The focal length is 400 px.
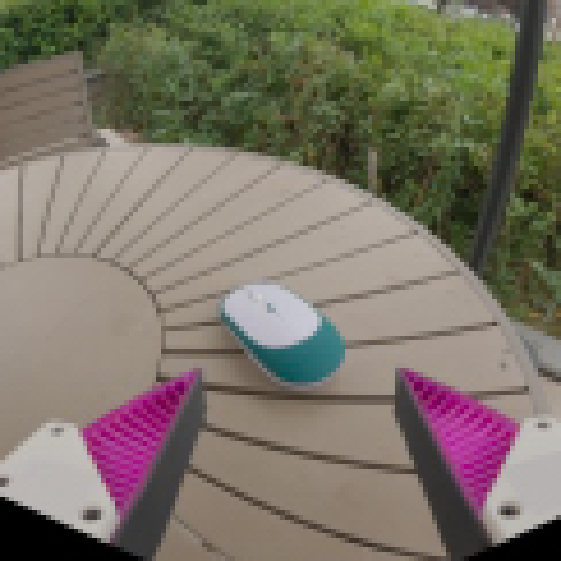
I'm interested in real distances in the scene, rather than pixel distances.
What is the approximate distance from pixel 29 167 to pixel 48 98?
0.50 meters

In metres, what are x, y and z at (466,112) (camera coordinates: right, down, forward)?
(0.668, -0.586, 1.241)

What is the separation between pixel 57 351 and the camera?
27.1 cm

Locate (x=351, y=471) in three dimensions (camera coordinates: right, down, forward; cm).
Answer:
(4.0, 11.4, 21.6)

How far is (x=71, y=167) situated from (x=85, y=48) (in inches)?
123.80

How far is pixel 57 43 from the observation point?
2493 millimetres

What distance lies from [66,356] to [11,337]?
0.06 m

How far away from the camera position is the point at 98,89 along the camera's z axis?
2.61 m

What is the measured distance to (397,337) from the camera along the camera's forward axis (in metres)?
0.30

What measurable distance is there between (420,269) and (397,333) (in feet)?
0.28

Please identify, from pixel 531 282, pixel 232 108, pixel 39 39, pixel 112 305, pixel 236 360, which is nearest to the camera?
pixel 236 360

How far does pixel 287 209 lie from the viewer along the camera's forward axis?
0.43 metres

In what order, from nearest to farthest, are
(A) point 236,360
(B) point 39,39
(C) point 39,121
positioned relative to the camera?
(A) point 236,360
(C) point 39,121
(B) point 39,39

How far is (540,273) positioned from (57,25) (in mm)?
3610

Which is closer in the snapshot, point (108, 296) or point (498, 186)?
point (108, 296)

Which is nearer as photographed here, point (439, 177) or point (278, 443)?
point (278, 443)

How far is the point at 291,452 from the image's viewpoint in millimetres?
226

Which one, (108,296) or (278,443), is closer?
(278,443)

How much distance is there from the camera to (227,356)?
282mm

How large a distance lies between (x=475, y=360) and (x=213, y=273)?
0.750 feet

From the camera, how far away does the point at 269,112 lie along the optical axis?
1819 millimetres

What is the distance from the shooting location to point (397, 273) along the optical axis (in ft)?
1.17

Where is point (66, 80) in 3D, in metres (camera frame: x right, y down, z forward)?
(-0.578, -0.501, 0.855)
